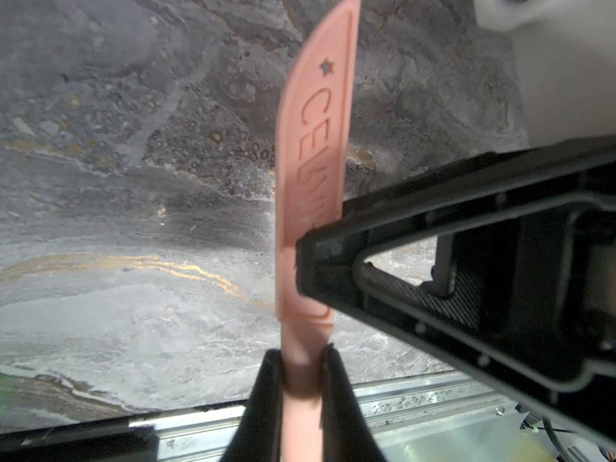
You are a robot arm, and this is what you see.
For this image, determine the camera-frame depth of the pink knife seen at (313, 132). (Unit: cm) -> It's roughly 7.2 cm from the lens.
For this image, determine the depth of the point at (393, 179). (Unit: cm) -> It's roughly 14.0 cm from the lens.
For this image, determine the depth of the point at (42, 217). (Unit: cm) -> It's roughly 9.7 cm from the lens.
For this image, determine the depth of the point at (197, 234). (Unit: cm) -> It's roughly 12.0 cm from the lens.
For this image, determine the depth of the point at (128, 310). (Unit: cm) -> It's roughly 12.7 cm from the lens.
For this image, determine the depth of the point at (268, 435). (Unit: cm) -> It's roughly 6.1 cm from the lens.
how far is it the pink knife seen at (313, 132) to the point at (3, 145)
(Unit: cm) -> They're about 10.6 cm apart.
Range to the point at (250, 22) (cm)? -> Approximately 9.0 cm.
